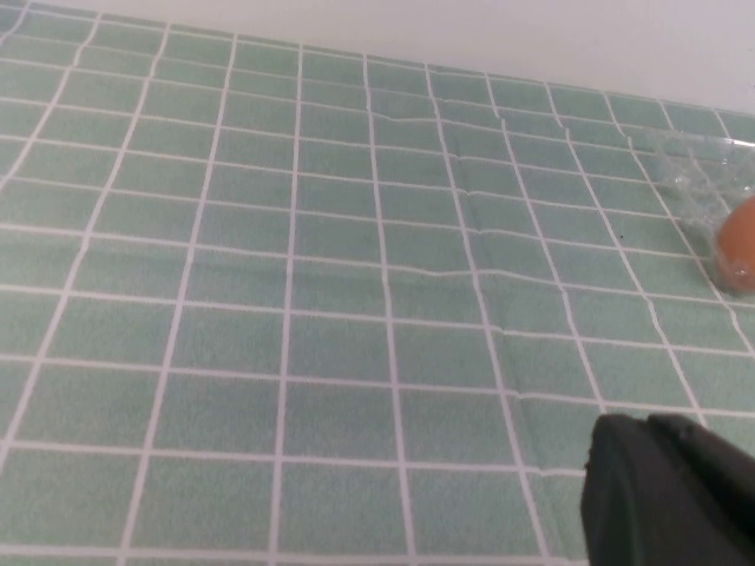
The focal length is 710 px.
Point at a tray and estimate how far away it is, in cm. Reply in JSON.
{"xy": [698, 177], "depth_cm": 53.5}
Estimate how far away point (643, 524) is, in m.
0.079
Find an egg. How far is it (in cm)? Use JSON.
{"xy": [739, 243], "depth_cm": 43.8}
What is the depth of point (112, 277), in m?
0.392
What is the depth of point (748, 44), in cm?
59.3
